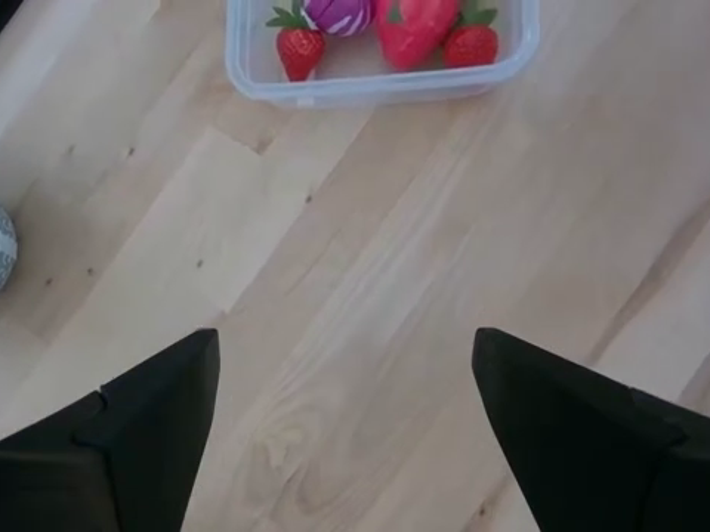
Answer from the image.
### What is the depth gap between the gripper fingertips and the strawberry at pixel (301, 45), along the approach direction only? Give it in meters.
0.235 meters

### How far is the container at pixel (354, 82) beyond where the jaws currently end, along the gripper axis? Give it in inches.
7.6 inches

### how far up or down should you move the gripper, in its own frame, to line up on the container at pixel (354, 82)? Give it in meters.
up by 0.063 meters

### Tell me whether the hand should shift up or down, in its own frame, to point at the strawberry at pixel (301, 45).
up

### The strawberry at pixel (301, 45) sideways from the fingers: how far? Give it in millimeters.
left by 15 millimeters

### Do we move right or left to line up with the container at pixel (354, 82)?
right

